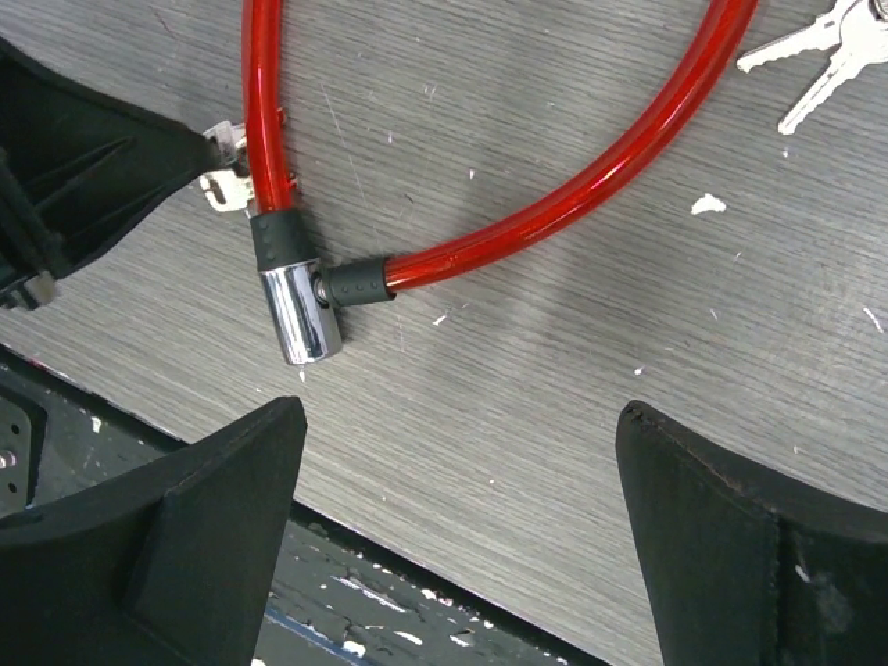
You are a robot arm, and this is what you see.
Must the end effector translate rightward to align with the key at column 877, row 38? Yes.
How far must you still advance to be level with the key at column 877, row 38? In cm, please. 9.6 cm.
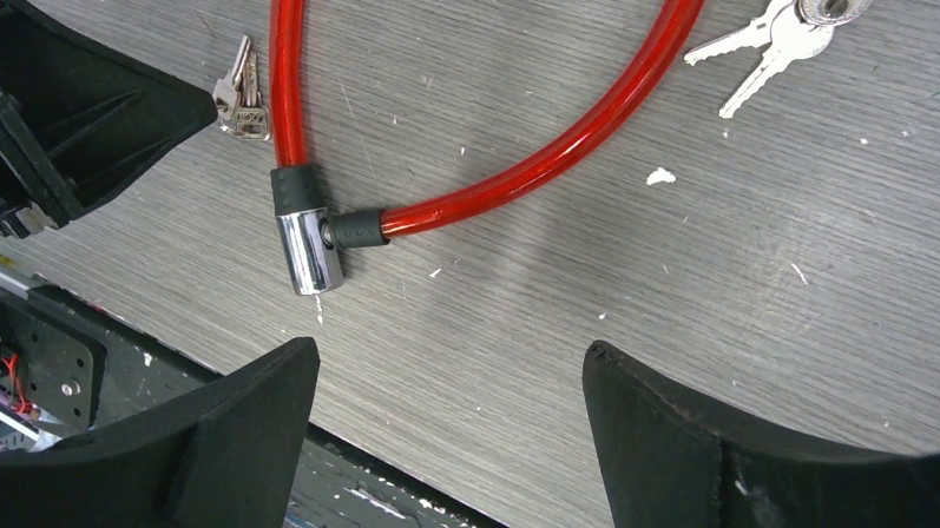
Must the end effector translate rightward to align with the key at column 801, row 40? Yes.
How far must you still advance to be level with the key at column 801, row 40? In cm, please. 9.6 cm.
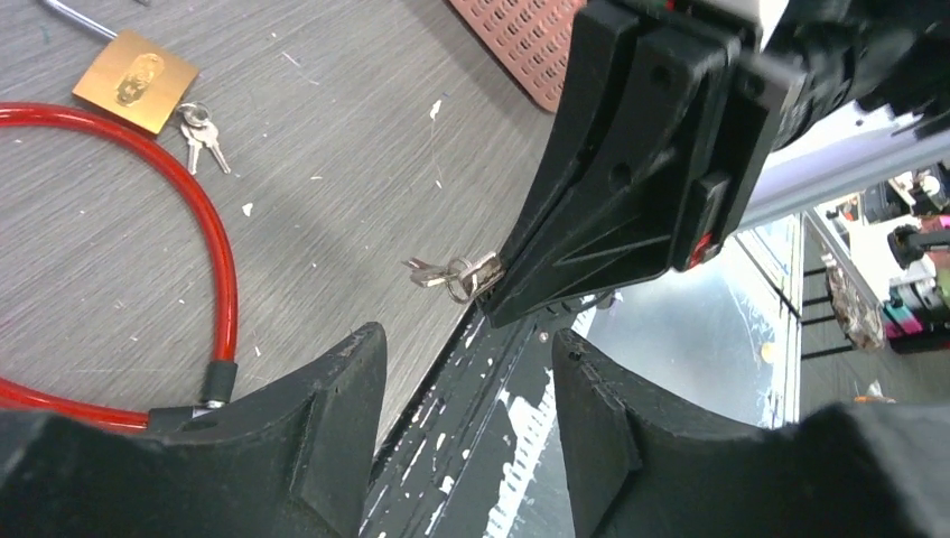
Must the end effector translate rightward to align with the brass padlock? No.
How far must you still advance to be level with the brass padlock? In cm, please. 22.3 cm.
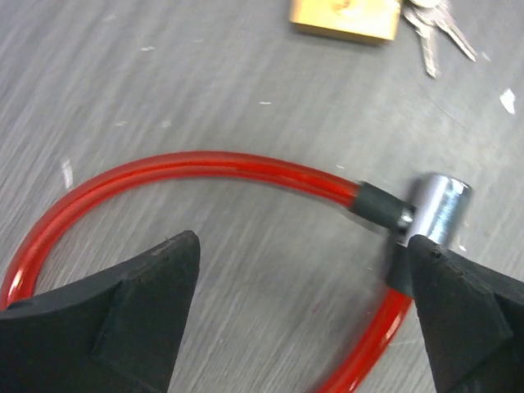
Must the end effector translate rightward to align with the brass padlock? Yes.
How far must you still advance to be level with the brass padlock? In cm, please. 9.8 cm.
